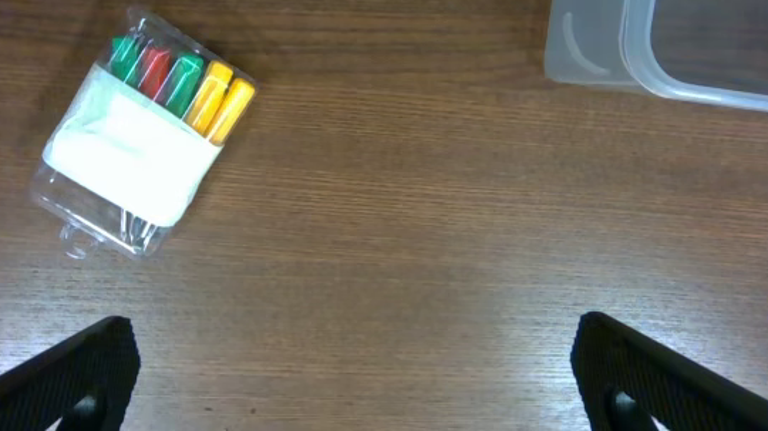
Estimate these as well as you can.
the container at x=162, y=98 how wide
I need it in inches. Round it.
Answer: 3 inches
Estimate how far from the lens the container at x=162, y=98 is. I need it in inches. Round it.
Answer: 9 inches
